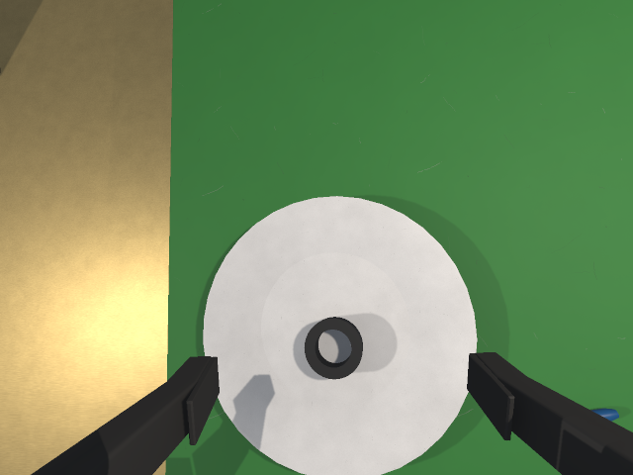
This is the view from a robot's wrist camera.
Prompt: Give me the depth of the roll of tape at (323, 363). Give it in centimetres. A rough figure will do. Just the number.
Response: 29

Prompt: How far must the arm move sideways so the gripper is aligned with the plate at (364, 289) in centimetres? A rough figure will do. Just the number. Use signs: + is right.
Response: 4

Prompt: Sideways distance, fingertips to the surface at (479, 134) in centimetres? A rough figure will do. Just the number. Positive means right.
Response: 15

